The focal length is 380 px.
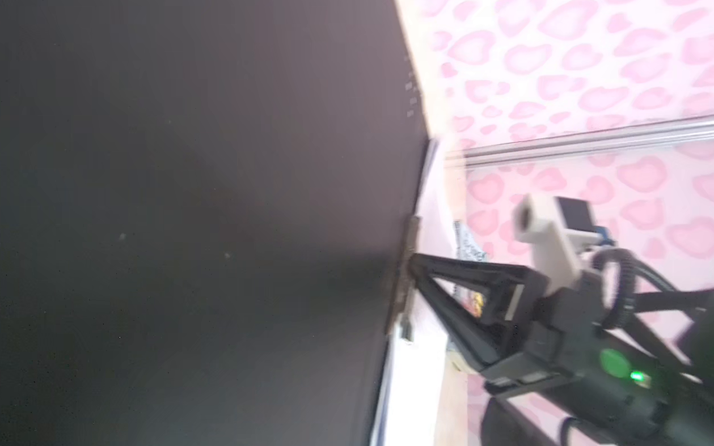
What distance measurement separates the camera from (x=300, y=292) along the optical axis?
0.15 metres

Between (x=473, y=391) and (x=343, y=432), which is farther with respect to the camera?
(x=473, y=391)

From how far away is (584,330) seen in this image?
238 mm

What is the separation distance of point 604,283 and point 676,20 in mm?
562

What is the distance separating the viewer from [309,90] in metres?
0.15

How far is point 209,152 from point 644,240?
86.8 centimetres

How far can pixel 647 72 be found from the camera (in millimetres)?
697

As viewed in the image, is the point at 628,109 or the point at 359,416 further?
the point at 628,109

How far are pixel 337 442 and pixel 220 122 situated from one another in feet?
0.49

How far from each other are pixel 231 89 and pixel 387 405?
0.20 m

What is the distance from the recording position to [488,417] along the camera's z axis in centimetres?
9.9

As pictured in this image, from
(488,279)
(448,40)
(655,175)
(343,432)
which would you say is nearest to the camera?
(343,432)

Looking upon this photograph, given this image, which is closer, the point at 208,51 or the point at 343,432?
the point at 208,51

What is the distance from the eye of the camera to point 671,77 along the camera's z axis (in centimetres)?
70.6

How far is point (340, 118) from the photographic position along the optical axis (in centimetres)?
18.2

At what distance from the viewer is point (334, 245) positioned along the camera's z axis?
0.18 m

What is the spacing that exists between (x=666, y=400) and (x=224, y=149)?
10.89 inches

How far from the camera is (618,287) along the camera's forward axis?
276mm

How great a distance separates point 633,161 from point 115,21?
3.104 feet

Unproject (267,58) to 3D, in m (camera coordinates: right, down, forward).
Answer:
(-0.031, -0.053, 0.124)

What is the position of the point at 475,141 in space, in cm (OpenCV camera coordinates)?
(25.1, -17.0, 88.8)

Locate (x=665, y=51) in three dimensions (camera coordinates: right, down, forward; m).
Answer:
(0.464, -0.250, 0.660)

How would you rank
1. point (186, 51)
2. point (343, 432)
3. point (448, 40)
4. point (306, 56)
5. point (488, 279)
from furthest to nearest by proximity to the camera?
point (448, 40), point (488, 279), point (343, 432), point (306, 56), point (186, 51)
